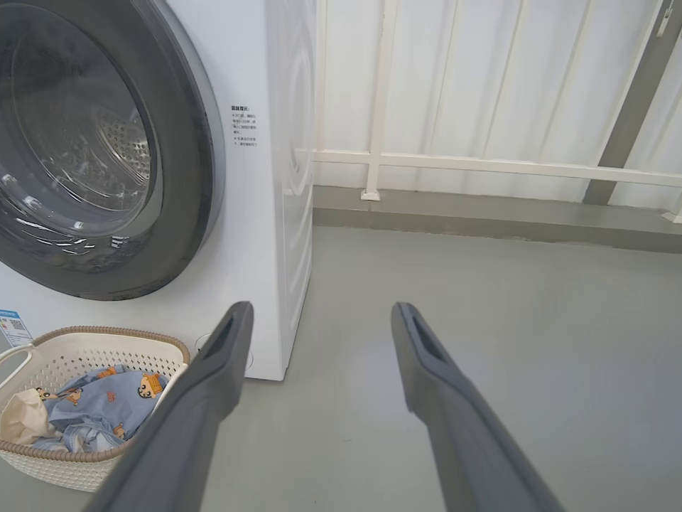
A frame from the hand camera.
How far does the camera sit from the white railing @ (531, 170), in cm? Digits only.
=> 125.6
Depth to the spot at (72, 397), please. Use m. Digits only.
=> 0.488
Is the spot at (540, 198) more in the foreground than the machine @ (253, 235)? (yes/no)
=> No.
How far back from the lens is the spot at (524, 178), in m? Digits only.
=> 1.431
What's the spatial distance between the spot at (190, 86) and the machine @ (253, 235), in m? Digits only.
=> 0.203
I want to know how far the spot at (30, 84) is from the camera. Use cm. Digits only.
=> 42.9
